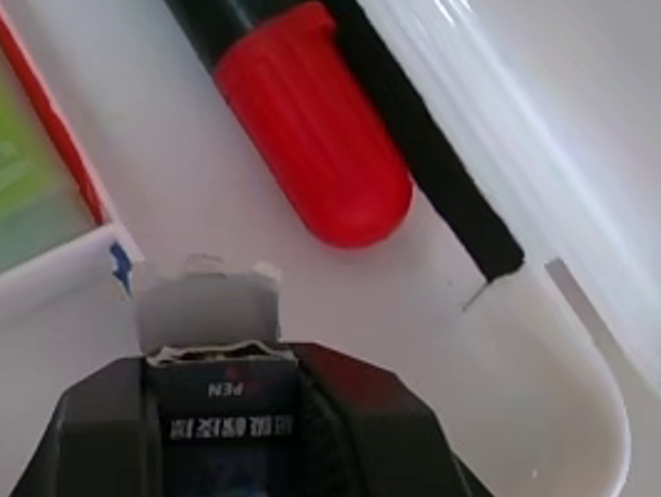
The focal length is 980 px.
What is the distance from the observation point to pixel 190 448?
0.088 metres

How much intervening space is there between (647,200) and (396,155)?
0.030m

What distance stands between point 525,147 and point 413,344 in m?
0.029

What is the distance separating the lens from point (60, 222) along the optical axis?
11.8 cm

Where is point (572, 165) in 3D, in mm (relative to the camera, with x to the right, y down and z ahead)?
(28, -10, 126)

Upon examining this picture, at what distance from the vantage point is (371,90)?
0.135 meters

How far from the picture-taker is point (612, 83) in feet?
0.404

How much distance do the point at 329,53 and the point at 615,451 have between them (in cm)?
6.3

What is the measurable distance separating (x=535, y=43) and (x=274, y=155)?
0.034 metres

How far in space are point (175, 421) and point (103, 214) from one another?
0.139 ft

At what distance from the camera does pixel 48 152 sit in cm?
12.1

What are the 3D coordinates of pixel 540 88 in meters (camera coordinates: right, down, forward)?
(0.024, -0.019, 0.126)

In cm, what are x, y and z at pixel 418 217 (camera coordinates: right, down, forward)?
(1.2, -0.4, 14.2)

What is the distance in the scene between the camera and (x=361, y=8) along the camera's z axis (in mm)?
138

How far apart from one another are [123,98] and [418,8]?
0.042m

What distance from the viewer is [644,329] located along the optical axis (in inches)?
4.97

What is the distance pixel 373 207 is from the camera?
130mm

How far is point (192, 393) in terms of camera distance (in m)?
0.090
